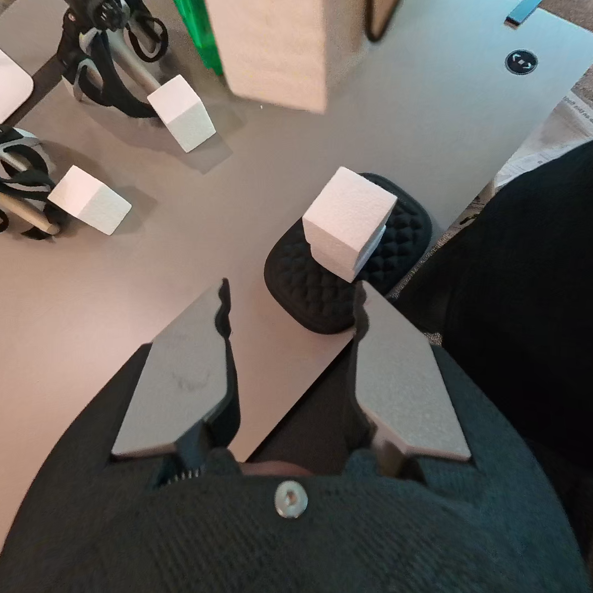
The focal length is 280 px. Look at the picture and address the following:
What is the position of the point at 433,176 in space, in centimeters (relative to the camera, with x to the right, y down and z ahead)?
(15.8, -13.8, 32.6)

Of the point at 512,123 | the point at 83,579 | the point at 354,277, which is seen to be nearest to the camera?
the point at 83,579

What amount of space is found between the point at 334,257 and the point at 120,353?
273 millimetres

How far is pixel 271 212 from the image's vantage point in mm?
339

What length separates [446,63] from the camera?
355 millimetres

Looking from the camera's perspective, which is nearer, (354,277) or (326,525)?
(326,525)

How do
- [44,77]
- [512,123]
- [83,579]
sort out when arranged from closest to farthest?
[83,579], [512,123], [44,77]

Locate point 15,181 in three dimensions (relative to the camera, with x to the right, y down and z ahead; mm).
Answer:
(-320, -131, 315)

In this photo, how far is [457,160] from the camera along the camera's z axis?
32.7cm

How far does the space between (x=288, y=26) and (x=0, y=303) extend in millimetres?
465

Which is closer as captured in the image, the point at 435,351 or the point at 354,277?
the point at 435,351

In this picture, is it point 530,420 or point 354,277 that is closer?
point 530,420

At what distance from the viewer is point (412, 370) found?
0.081m

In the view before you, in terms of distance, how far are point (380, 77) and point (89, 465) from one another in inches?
18.16

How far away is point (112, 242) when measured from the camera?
0.352 m

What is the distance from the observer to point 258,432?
286 mm

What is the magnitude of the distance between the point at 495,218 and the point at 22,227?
0.554m

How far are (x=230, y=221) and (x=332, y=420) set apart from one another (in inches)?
10.10

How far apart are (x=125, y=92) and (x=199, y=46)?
0.332 feet

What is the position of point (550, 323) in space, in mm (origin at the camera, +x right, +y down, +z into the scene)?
(157, 17, 173)

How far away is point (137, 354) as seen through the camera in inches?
3.35

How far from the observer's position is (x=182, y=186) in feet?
1.179

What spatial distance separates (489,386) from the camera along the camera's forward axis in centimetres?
21.3
